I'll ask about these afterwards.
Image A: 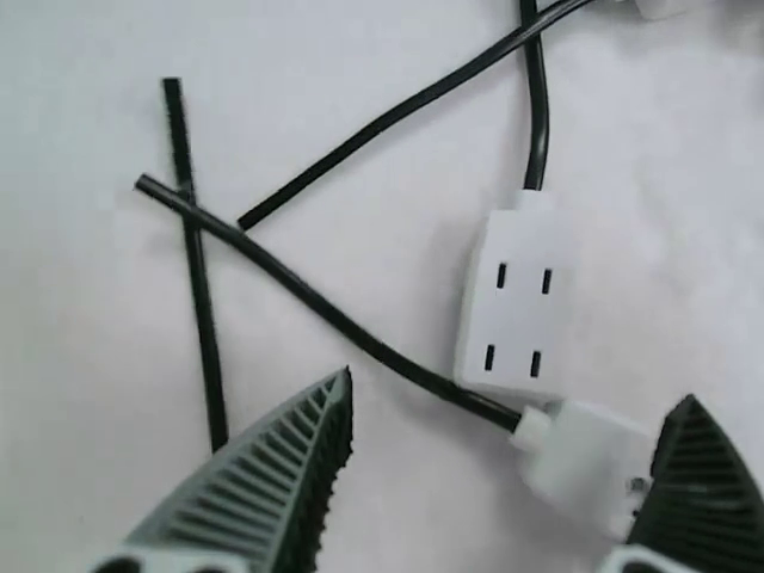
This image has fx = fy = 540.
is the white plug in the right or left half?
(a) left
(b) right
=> b
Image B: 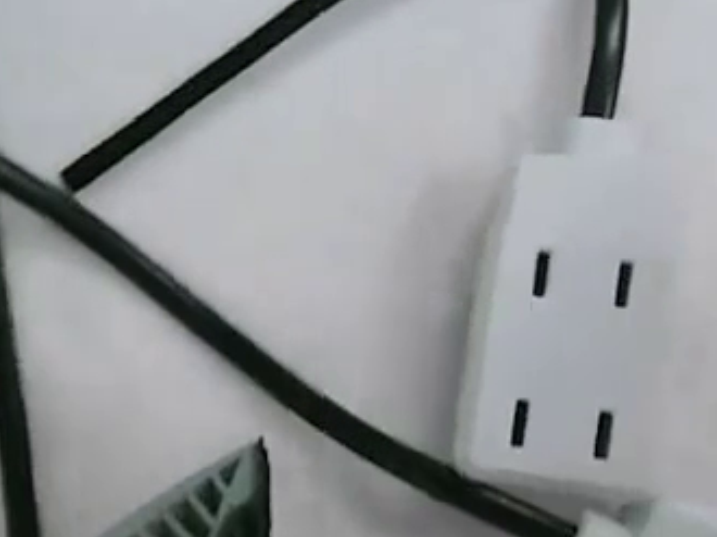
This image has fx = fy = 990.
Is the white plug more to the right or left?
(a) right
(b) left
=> a
